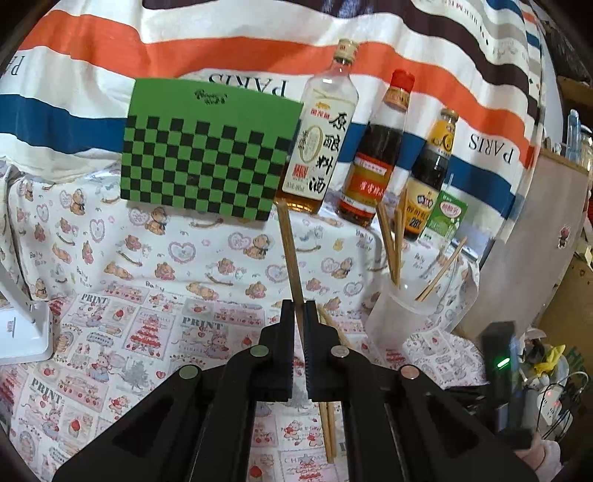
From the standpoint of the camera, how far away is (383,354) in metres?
0.308

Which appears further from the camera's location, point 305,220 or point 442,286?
point 442,286

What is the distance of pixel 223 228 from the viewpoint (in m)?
0.261

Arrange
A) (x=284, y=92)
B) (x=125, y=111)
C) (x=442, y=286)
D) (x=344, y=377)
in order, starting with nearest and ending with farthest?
1. (x=344, y=377)
2. (x=125, y=111)
3. (x=284, y=92)
4. (x=442, y=286)

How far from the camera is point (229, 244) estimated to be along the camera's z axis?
27.4 cm

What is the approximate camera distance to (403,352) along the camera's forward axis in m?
0.320

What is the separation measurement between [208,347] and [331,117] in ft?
1.036

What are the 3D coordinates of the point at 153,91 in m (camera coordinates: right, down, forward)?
(-0.133, -0.147, 0.146)

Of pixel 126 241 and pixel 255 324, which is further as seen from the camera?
pixel 255 324

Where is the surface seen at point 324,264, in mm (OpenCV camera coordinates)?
(41, 25, 322)

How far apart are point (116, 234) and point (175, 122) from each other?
0.162 metres

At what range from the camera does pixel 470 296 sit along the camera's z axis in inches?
16.93

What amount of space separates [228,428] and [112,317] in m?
0.281

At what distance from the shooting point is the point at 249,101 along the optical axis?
0.176 meters

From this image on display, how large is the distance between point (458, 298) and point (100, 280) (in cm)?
75.5

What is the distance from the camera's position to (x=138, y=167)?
7.15 inches

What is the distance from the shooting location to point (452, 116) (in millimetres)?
262
